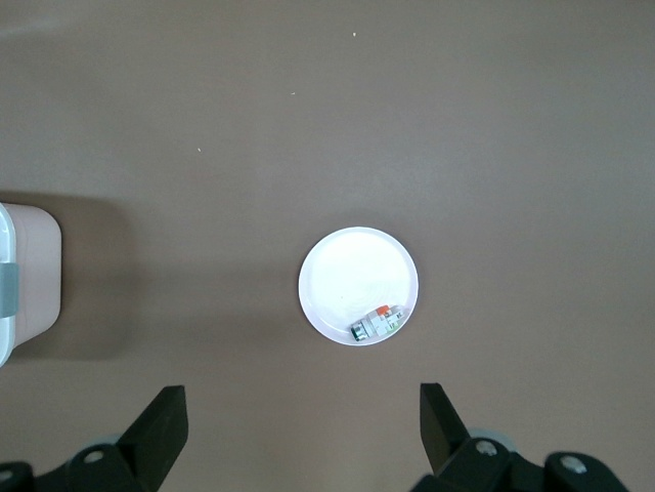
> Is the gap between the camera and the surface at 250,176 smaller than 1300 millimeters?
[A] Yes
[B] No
A
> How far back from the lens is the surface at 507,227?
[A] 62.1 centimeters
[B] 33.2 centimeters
A
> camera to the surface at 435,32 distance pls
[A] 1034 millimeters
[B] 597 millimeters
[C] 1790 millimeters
B
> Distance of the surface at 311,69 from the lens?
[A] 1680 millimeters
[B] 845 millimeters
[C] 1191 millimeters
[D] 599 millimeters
D
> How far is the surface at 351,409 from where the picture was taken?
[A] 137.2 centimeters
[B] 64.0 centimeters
B
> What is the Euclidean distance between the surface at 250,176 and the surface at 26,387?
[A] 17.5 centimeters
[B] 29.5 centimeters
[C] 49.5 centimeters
C
